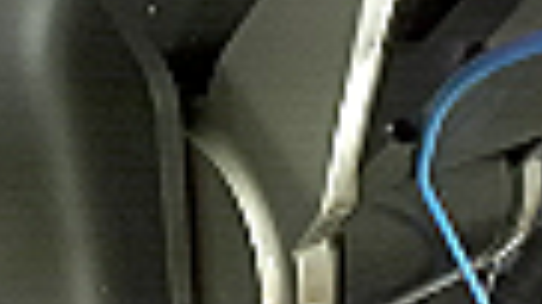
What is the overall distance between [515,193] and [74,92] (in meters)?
0.209

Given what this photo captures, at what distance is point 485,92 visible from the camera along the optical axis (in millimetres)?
177

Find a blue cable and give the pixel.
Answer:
[443,217]

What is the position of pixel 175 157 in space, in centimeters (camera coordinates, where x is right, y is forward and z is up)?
(-3.7, 20.7, -0.3)

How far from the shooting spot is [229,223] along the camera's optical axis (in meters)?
0.203

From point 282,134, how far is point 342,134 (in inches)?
0.93

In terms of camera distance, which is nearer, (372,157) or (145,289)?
(372,157)

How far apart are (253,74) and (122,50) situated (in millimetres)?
53

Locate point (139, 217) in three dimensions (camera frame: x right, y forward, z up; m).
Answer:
(-0.054, 0.219, -0.027)

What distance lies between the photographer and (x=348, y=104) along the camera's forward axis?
168 millimetres

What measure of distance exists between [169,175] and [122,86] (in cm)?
3.9

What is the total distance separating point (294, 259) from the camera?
0.191 metres

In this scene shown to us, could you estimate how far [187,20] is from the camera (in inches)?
11.13

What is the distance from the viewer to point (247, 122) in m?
0.197

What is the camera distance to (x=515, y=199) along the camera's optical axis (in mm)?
263

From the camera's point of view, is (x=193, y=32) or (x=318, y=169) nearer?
(x=318, y=169)

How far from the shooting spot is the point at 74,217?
0.226m

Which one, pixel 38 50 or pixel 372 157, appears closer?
pixel 372 157
